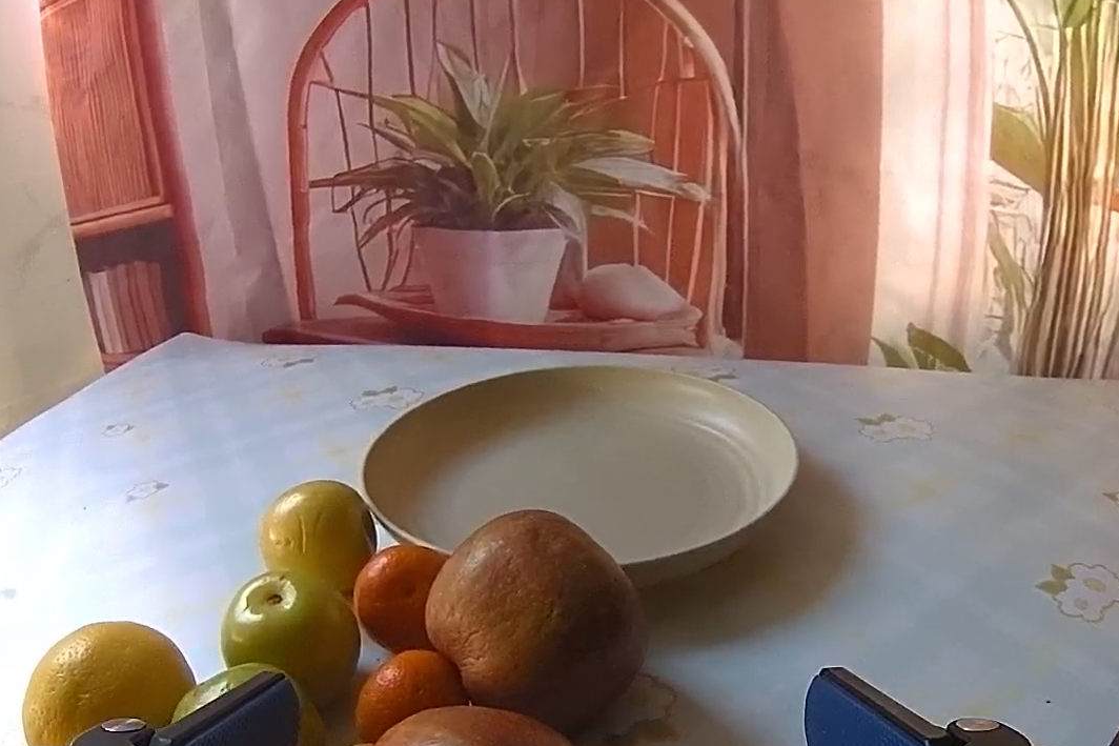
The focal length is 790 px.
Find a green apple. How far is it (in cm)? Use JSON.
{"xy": [289, 625], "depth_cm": 23.6}
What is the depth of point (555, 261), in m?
0.644
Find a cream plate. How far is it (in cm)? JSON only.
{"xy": [736, 430], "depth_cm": 38.2}
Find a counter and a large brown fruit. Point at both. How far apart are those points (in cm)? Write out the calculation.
Counter: pixel (957, 515), depth ≈ 33.1 cm
Large brown fruit: pixel (536, 620), depth ≈ 21.1 cm
Offset in the image plane ≈ 19.3 cm
Depth offset = 33.1 − 21.1 = 12.0 cm
Total distance = √(offset in the image plane² + depth offset²) = √(19.3² + 12.0²) = 22.7 cm
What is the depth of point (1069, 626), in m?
0.254
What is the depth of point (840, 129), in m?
0.539
